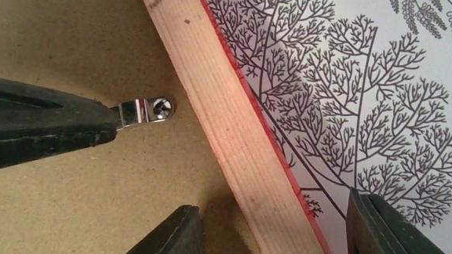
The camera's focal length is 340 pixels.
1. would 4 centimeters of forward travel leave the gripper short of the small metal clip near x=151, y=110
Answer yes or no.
No
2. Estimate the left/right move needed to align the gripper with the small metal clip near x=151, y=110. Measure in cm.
3.8 centimeters to the left
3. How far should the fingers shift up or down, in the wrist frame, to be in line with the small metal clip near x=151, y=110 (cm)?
2.6 centimeters up
